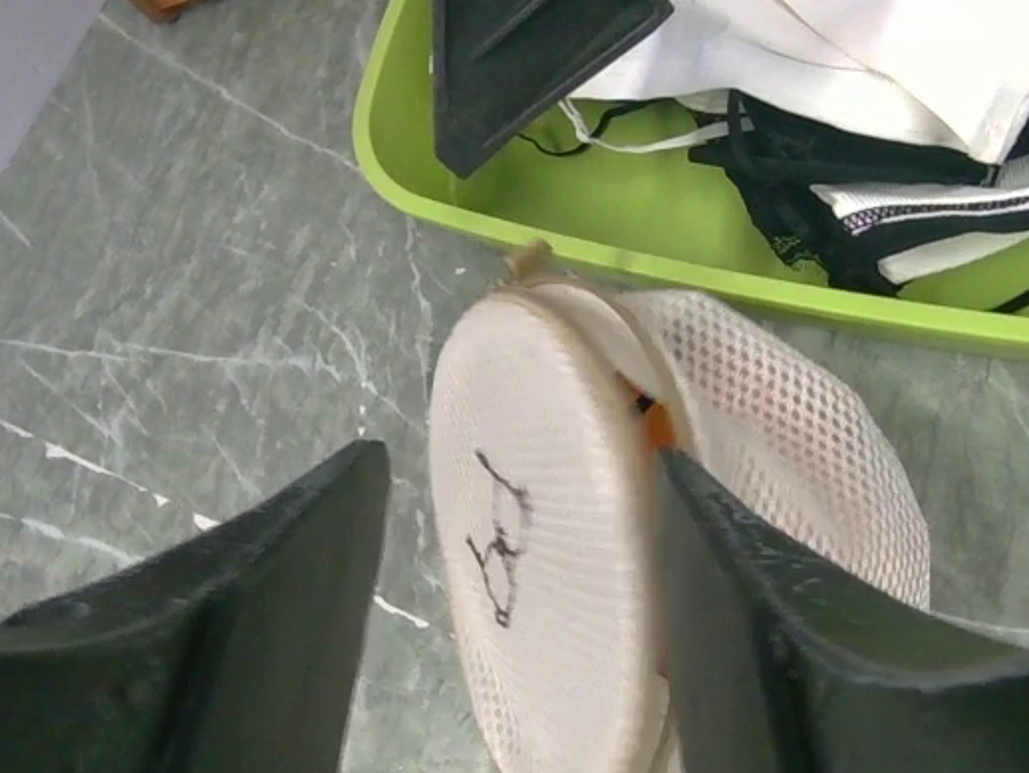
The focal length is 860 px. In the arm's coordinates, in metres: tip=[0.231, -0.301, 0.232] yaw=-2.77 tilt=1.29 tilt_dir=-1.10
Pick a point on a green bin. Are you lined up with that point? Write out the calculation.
Green bin: at (640, 217)
Going straight down, the gripper lands at: (612, 534)
Error right in the picture ≈ -0.020 m, after correcting for the viewing angle (in raw pixels, the point is right of the landing spot)
Error up in the picture ≈ 0.175 m
Picture right, in the arm's axes = (cos(yaw), sin(yaw)) = (cos(-2.77), sin(-2.77)) = (-0.932, -0.363)
Picture up, in the arm's axes = (-sin(yaw), cos(yaw)) = (0.363, -0.932)
Move = error right · picture right + error up · picture up = -0.020 · (-0.932, -0.363) + 0.175 · (0.363, -0.932) = (0.082, -0.156) m
Goal = tip + move = (0.231, -0.301) + (0.082, -0.156) = (0.313, -0.457) m
Distance to move = √(0.082² + (-0.156)²) = 0.176 m
Lined up (within 0.02 m)? 0.176 ≥ 0.02, so no
